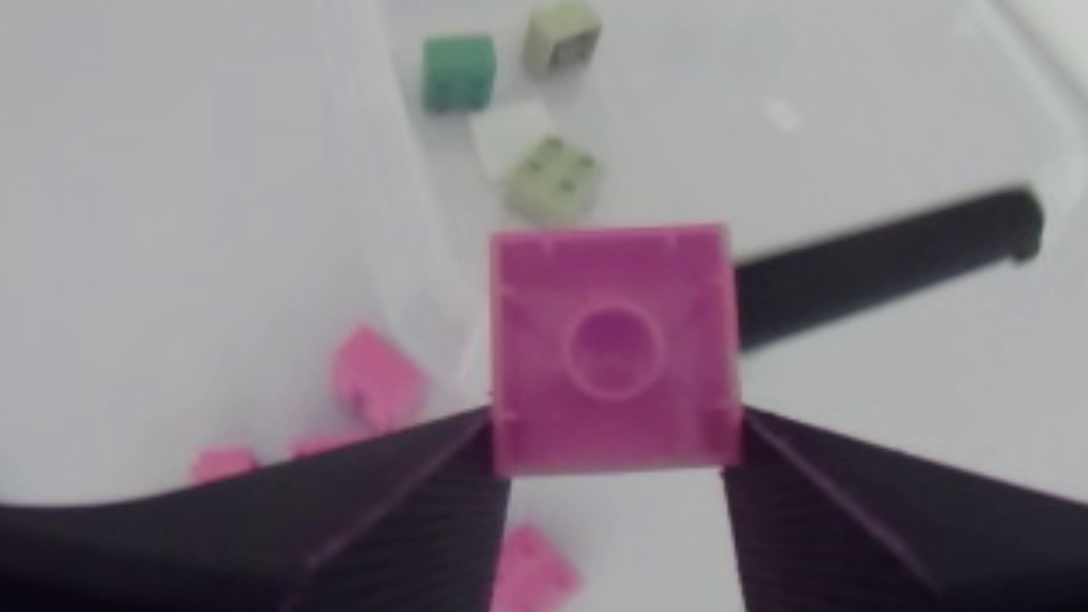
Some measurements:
Give me the range from the camera to the held red brick near (x=613, y=340). (in cm) Answer in a sentence. The range from the camera to the held red brick near (x=613, y=340) is 10 cm.
I'm curious how wide the held red brick near (x=613, y=340) is. (in cm) Answer in a sentence. The estimated width of the held red brick near (x=613, y=340) is 3 cm.
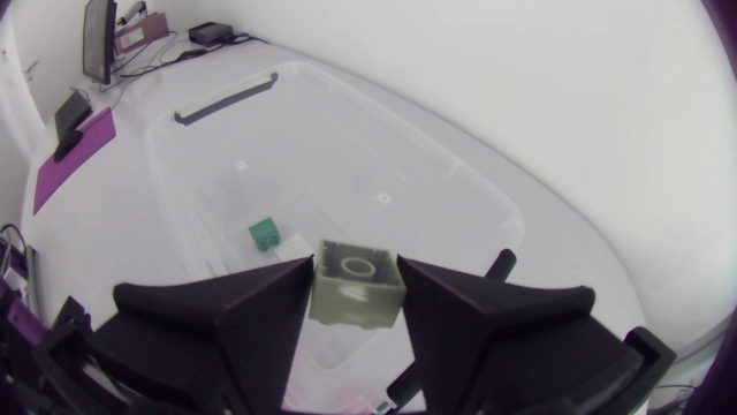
Give me the range from the camera to the pale green brick near (x=358, y=283). (in cm) Answer in a sentence. The range from the camera to the pale green brick near (x=358, y=283) is 10 cm.
I'm curious how wide the pale green brick near (x=358, y=283) is. (in cm) Answer in a sentence. The estimated width of the pale green brick near (x=358, y=283) is 4 cm.
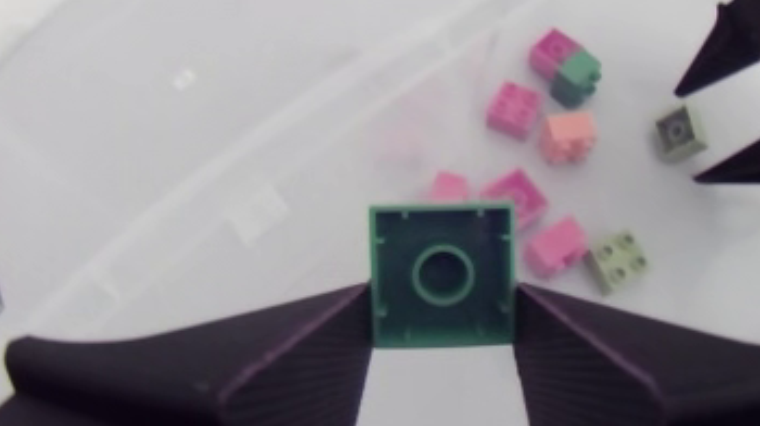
Give me the range from the camera to the dark green brick near (x=444, y=270). (in cm) Answer in a sentence. The range from the camera to the dark green brick near (x=444, y=270) is 10 cm.
I'm curious how wide the dark green brick near (x=444, y=270) is. (in cm) Answer in a sentence. The estimated width of the dark green brick near (x=444, y=270) is 3 cm.
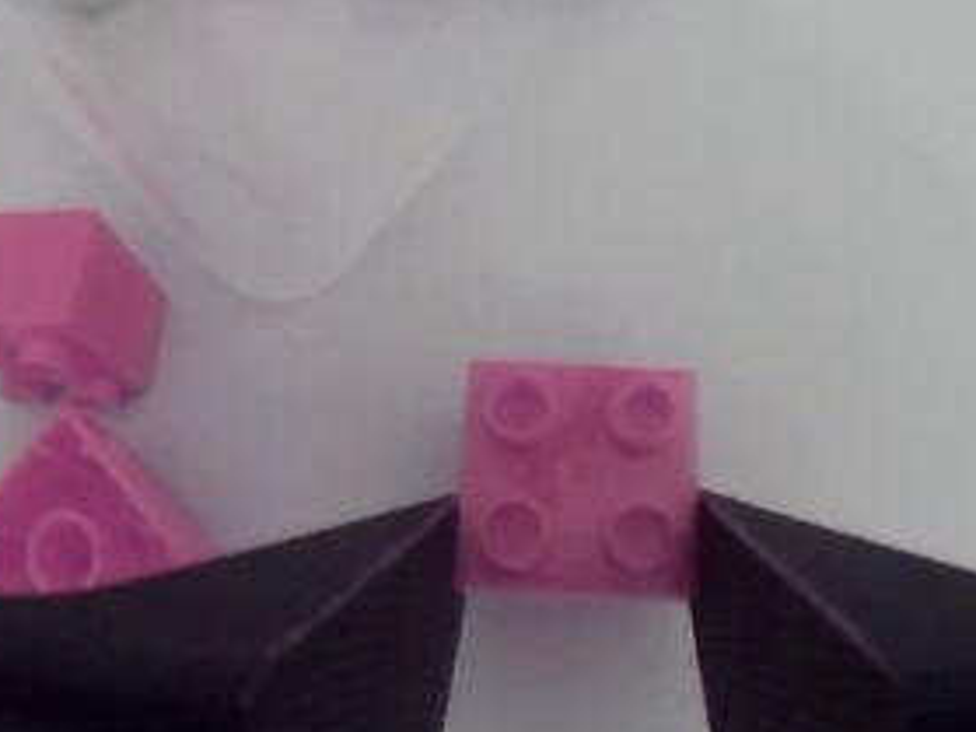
Give me the range from the camera to the red plastic duplo brick near (x=578, y=457). (in cm) Answer in a sentence. The range from the camera to the red plastic duplo brick near (x=578, y=457) is 10 cm.
I'm curious how wide the red plastic duplo brick near (x=578, y=457) is. (in cm) Answer in a sentence. The estimated width of the red plastic duplo brick near (x=578, y=457) is 3 cm.
